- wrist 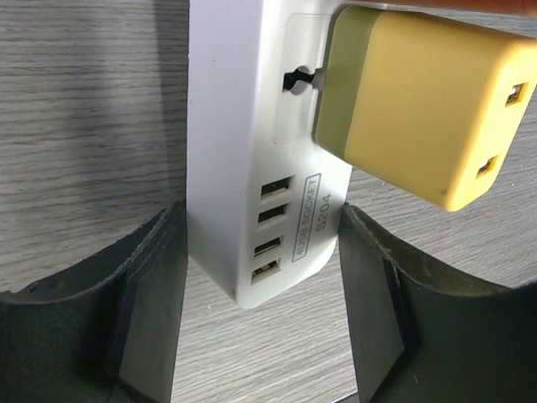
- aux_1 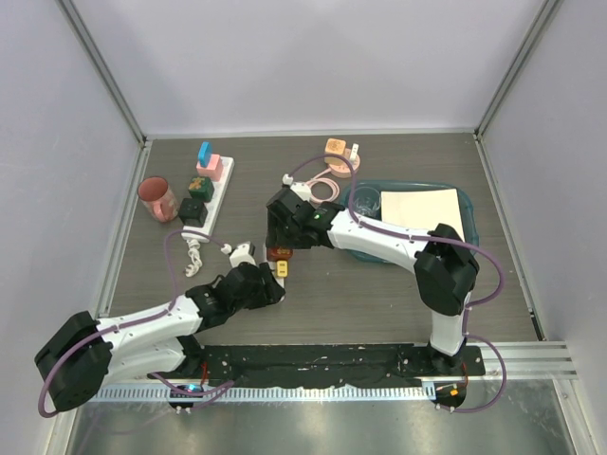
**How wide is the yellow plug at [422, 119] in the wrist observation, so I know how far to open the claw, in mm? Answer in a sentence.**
From the image, the width of the yellow plug at [422, 119] in the wrist observation is estimated at 47 mm.

